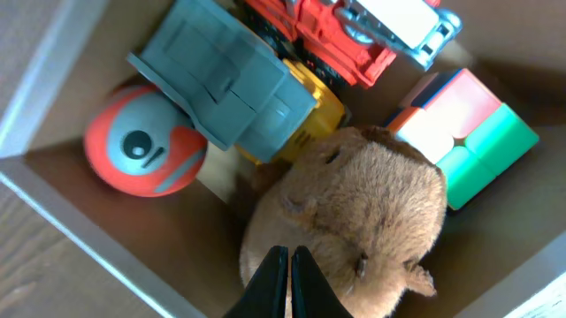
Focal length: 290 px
Which arrow key, left or right, moves a cursor on this image from the green-and-white block seen at (501, 138) toward the round red-and-blue toy seen at (144, 142)? Answer: Left
If a cloth is pulled across the picture starting from the left edge, which gets covered first: the brown plush toy seen at (352, 204) or the round red-and-blue toy seen at (144, 142)? Answer: The round red-and-blue toy
If a label said the round red-and-blue toy seen at (144, 142) is shorter than the green-and-white block seen at (501, 138), would the label be inaccurate? Answer: Yes
To photograph it on a seamless paper sweep, which of the green-and-white block seen at (501, 138) or the round red-and-blue toy seen at (144, 142) would need the longer sheet? Answer: The round red-and-blue toy
If the green-and-white block seen at (501, 138) were nudged slightly to the right from the camera's view, would the green-and-white block seen at (501, 138) and the brown plush toy seen at (352, 204) end up closer together or further apart? Answer: Further apart
